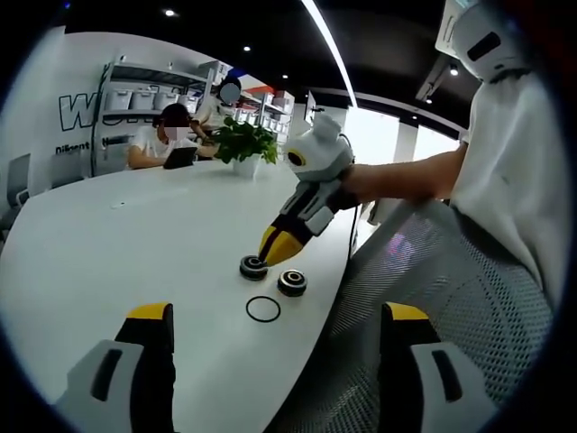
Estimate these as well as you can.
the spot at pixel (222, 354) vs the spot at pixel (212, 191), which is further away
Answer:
the spot at pixel (212, 191)
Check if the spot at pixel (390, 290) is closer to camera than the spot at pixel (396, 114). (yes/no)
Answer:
yes
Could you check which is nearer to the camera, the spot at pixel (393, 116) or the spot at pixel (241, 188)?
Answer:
the spot at pixel (241, 188)
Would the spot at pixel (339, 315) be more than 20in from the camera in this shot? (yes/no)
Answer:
no
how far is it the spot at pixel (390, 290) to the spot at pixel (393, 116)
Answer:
about 240.5in
